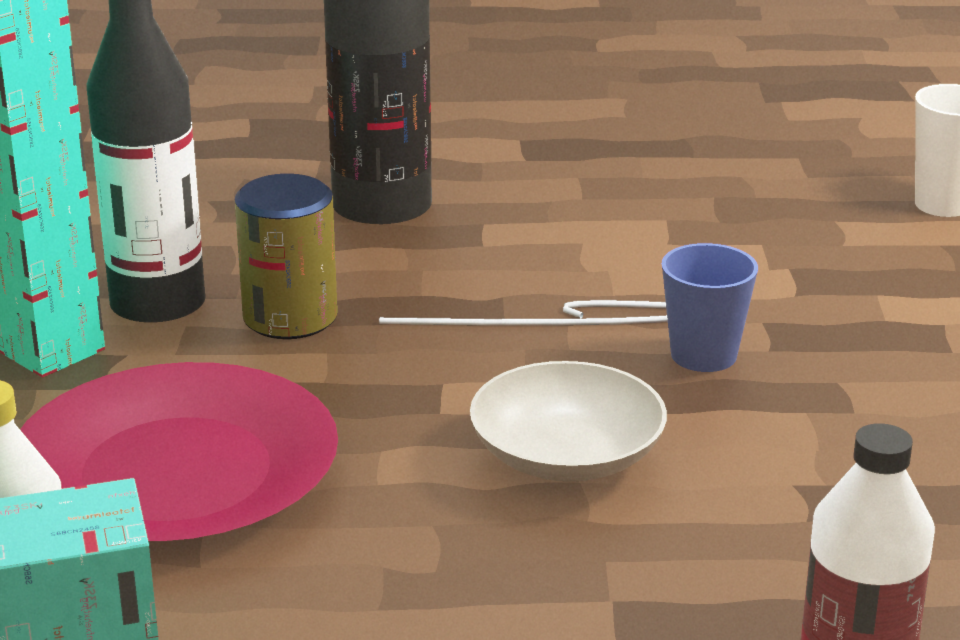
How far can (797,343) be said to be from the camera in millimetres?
1471

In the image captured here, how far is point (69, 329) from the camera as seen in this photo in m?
1.43

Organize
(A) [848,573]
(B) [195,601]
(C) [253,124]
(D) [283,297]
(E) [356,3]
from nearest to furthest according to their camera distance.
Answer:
(A) [848,573]
(B) [195,601]
(D) [283,297]
(E) [356,3]
(C) [253,124]

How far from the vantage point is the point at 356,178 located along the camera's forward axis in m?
1.63

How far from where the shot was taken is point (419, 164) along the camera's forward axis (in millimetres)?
1641

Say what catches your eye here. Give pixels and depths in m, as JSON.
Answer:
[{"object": "cup", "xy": [704, 309], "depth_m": 1.399}, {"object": "bowl", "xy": [568, 419], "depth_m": 1.368}]

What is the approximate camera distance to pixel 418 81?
1.60 meters

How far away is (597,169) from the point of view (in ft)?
5.74

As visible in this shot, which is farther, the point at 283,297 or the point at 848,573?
the point at 283,297

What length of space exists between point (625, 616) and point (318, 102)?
2.783 feet

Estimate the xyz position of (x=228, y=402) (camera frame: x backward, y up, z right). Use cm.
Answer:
(-137.7, -5.9, -18.1)

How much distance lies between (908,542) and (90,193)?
921 millimetres

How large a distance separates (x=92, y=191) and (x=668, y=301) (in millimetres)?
573

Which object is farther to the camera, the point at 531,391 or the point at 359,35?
the point at 359,35

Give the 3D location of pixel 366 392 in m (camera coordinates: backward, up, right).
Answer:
(-1.408, -0.053, -0.083)

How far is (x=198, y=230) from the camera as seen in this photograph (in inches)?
58.95

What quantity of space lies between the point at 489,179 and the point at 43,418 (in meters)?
0.54

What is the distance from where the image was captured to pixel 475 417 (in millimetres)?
1315
